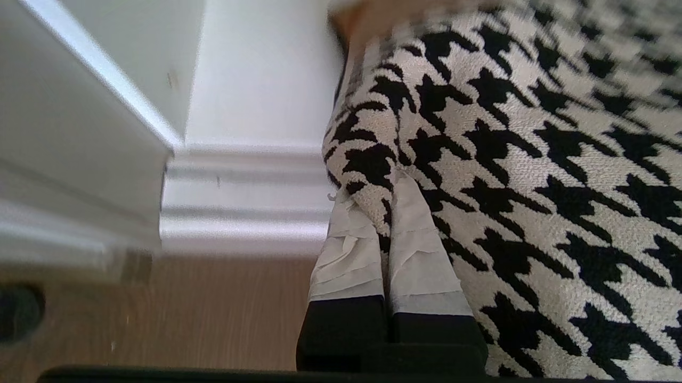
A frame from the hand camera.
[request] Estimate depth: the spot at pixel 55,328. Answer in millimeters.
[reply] 363
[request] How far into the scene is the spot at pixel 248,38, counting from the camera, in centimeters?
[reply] 38.1
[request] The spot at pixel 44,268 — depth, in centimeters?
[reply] 33.8
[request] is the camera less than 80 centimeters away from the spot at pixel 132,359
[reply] yep
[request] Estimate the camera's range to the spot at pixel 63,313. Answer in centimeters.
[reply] 36.6
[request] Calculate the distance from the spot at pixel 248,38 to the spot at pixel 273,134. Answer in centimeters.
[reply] 11.3
